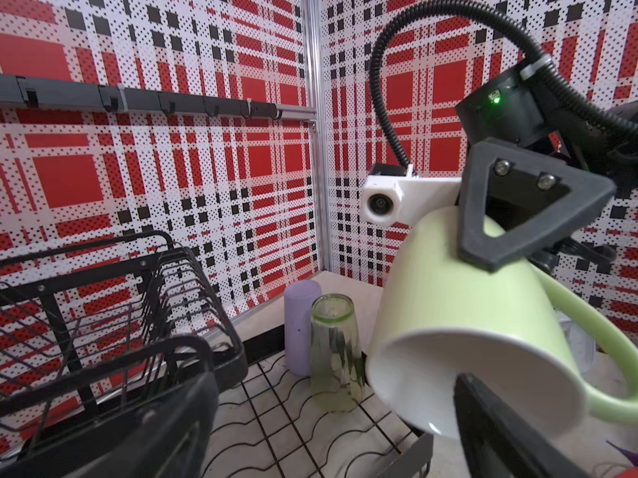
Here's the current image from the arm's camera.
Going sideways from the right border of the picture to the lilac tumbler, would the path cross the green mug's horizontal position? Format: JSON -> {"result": "yes"}
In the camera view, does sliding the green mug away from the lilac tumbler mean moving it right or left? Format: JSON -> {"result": "right"}
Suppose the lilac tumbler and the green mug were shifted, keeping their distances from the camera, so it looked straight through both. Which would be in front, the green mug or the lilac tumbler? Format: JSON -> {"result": "the green mug"}
